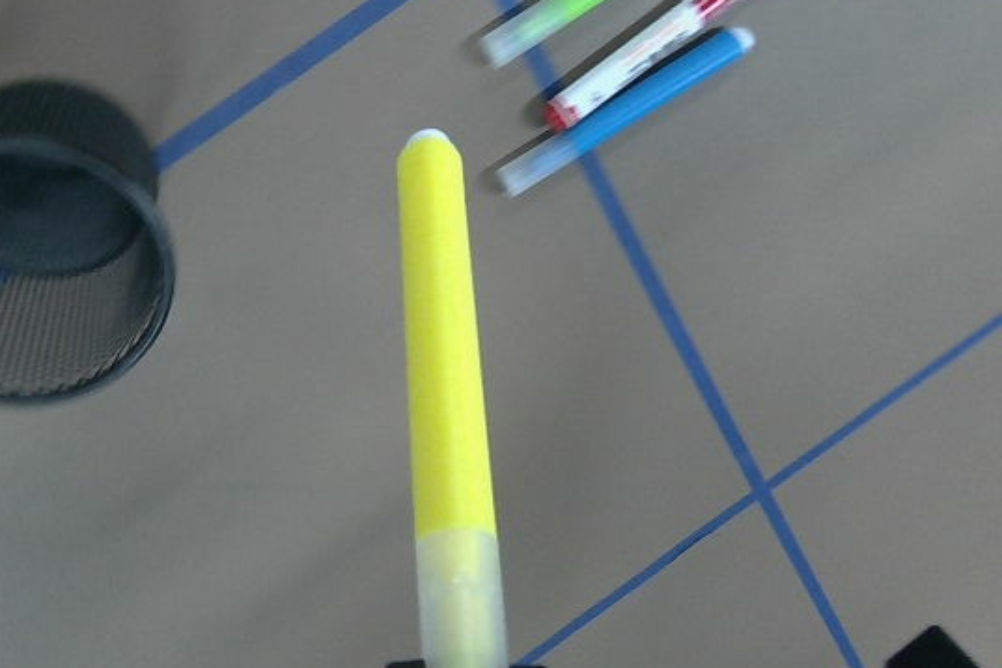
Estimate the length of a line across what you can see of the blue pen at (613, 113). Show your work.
Physical size: about 14.5 cm
Edges: (500, 183), (747, 31)
Size in pixels = sqrt((747 - 500)^2 + (183 - 31)^2) = 290 px
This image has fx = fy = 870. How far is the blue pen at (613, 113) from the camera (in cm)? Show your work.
Distance = focal length * physical size / size in pixels = 870 * 14.5 / 290 = 43.5 cm
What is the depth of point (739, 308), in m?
0.50
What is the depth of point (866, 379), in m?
0.56
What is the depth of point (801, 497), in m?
0.58
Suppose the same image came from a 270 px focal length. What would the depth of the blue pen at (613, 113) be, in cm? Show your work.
Distance = focal length * physical size / size in pixels = 270 * 14.5 / 290 = 13.5 cm
